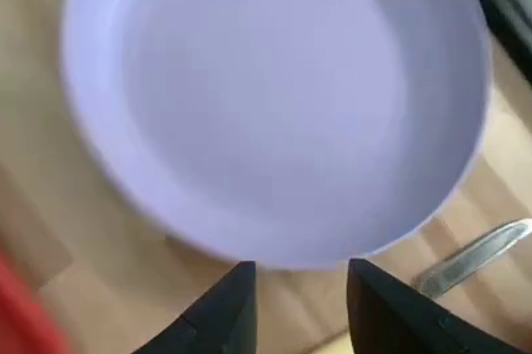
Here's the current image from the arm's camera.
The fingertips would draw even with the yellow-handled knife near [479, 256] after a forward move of 16.2 cm.
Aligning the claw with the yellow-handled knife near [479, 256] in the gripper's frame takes 13.5 cm to the right and 7.9 cm down.
